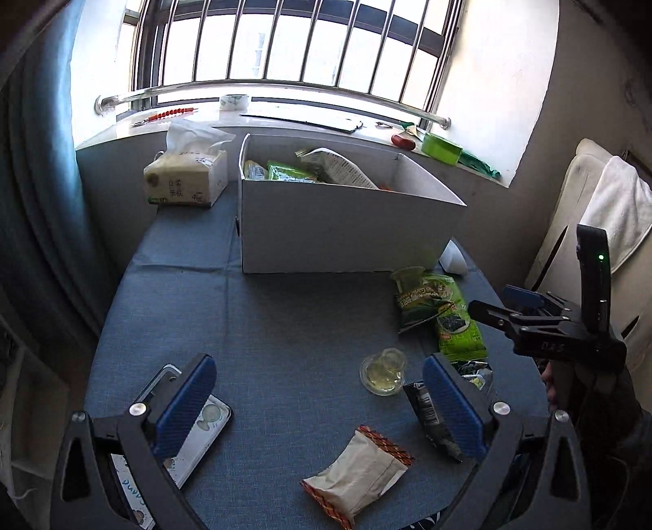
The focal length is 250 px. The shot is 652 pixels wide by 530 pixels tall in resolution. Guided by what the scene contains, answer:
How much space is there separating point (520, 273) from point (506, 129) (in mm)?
684

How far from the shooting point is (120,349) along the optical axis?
186mm

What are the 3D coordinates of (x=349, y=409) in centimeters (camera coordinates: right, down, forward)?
(2.4, 11.3, 20.2)

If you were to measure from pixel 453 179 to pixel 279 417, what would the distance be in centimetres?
64.6

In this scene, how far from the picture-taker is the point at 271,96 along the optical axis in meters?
0.761

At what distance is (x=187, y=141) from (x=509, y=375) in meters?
0.632

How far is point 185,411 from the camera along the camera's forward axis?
0.236ft

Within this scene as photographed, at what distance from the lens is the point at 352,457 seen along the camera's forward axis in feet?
0.517

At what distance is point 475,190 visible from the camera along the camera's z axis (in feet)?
1.888

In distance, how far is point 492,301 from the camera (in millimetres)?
349

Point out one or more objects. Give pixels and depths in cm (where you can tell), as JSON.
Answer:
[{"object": "phone", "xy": [191, 432]}, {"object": "tissue pack", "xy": [186, 175], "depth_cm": 33.5}, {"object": "clear jelly cup", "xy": [383, 371]}, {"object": "dark pack", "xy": [428, 415], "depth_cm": 17.8}, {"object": "white cardboard box", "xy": [346, 228], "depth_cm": 27.3}, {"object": "green seaweed pack", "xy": [456, 326], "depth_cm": 27.7}]

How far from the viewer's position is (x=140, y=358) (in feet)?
0.616

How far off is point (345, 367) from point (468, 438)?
0.579ft

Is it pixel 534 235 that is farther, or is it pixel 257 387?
pixel 534 235

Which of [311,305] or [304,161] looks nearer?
[311,305]

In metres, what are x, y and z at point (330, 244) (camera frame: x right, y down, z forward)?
(0.011, -0.044, 0.287)

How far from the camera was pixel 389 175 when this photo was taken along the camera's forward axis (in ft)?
1.477

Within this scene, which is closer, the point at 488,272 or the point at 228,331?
the point at 228,331
